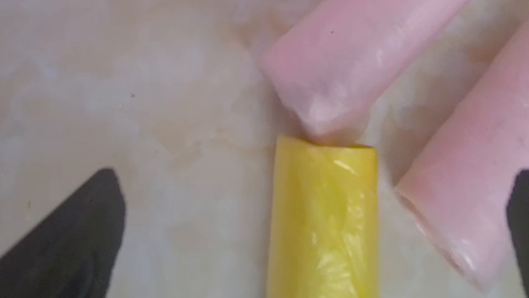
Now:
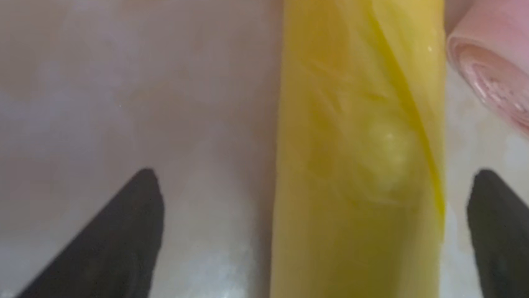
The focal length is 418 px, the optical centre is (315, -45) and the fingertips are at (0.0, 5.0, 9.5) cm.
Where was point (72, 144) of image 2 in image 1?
[134, 268]
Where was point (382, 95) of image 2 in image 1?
[328, 245]
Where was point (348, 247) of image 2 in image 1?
out of view
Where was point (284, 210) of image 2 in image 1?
out of view
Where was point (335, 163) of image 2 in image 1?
[298, 291]
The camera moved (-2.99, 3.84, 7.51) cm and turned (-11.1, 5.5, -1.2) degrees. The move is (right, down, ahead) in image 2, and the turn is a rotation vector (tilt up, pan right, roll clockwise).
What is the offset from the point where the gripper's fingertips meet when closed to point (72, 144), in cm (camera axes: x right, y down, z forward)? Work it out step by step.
Match in image 1: (134, 268)
Lens distortion: small, but non-square pixels can throw off triangulation
Depth ≈ 12.0 cm
Right of the camera ≈ -7.0 cm
Down from the camera ≈ 5.1 cm
From the fingertips = (right, down, depth) - fingertips = (-7.0, 5.1, 12.0) - (0.0, 5.0, 9.5) = (-7.0, 0.1, 2.5) cm
If I closed now, would that point be between the fingertips? no
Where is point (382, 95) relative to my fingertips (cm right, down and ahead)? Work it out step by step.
Match in image 1: (328, 245)
Lens distortion: small
Corrected for the turn = (328, 245) rotated by (11.1, -5.5, 1.2) degrees = (284, 138)
Shift in x = 284 - 382 = -98 px
Pixels from centre = 284 - 315 = -31 px
Depth = (focal length * move right - pixels from centre * move ahead) / shift = (418 * (-2.99) - (-31) * 7.51) / (-98) = (-1249.82 - (-232.81)) / (-98) = -1017.01 / (-98) = 10.4 cm
Right of the camera ≈ 1.7 cm
Down from the camera ≈ 3.3 cm
From the fingertips = (right, down, depth) - fingertips = (1.7, 3.3, 10.4) - (0.0, 5.0, 9.5) = (1.7, -1.7, 0.9) cm
If I closed now, would that point be between the fingertips? no
